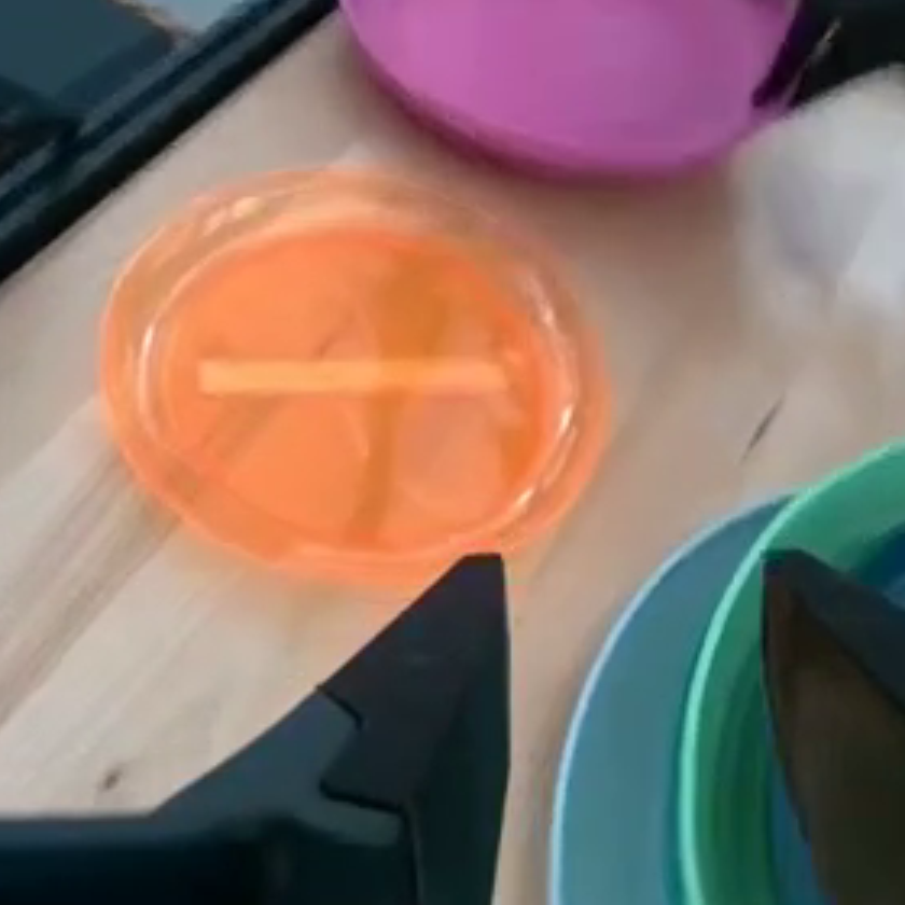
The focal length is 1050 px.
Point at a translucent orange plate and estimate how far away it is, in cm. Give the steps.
Position in the image: (350, 360)
Edges: (101, 378), (602, 378)
Size in pixels = 602 - 101 = 501 px
Actual size ~ 15.8 cm
Distance from the camera = focal length * actual size / size in pixels = 1050 * 15.8 / 501 = 33.1 cm
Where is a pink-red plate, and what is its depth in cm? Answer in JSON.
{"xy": [567, 24], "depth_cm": 46.0}
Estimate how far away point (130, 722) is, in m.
0.258
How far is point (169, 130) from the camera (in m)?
0.376
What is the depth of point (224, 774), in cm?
6.3
